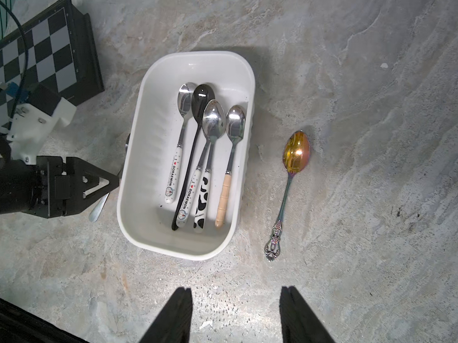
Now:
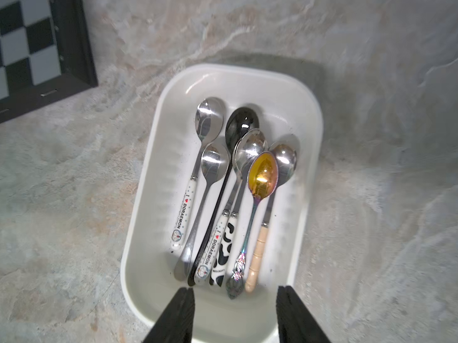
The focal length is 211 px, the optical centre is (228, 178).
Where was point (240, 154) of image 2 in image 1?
[204, 120]
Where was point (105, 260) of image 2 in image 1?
[111, 220]
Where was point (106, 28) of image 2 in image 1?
[109, 48]
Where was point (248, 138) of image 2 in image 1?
[208, 106]
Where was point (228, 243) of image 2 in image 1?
[204, 192]
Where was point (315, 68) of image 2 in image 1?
[262, 51]
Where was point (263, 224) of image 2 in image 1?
[226, 173]
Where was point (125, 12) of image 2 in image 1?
[121, 34]
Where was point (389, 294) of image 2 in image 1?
[335, 217]
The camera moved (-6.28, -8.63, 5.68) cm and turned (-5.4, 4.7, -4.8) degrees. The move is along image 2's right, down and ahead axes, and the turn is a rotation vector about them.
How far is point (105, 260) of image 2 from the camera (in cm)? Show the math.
In image 1: (111, 220)
Lens distortion: small, but non-square pixels can throw off triangulation
Depth by eye ≈ 27.7 cm
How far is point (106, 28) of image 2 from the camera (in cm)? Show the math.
In image 1: (109, 48)
Lens distortion: small, but non-square pixels can throw off triangulation
Depth by eye ≈ 29.4 cm
